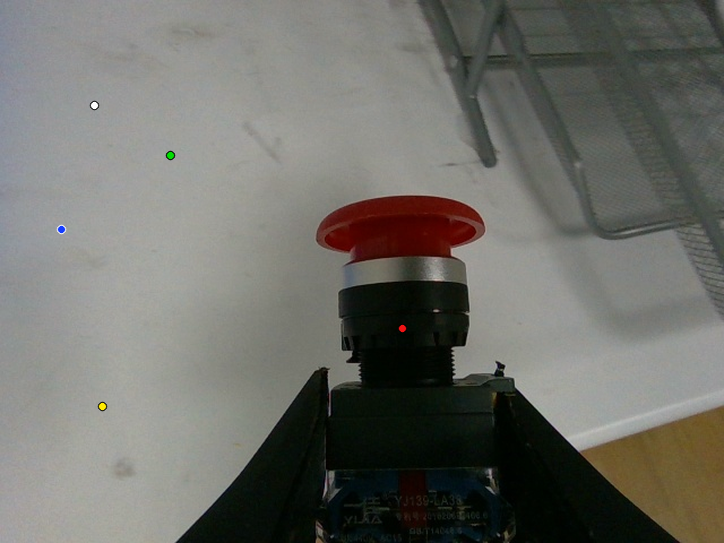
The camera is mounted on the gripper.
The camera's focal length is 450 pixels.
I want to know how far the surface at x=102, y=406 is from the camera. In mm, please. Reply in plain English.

227 millimetres or so.

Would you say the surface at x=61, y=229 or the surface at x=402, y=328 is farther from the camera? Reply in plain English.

My answer is the surface at x=61, y=229.

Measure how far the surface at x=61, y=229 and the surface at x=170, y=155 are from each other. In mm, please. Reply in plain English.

Close to 77 millimetres.

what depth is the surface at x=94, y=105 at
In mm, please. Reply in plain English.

294 millimetres, roughly.

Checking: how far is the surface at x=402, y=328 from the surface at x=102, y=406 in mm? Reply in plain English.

They're about 206 millimetres apart.

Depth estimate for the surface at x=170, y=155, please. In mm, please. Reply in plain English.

It's about 288 millimetres away.

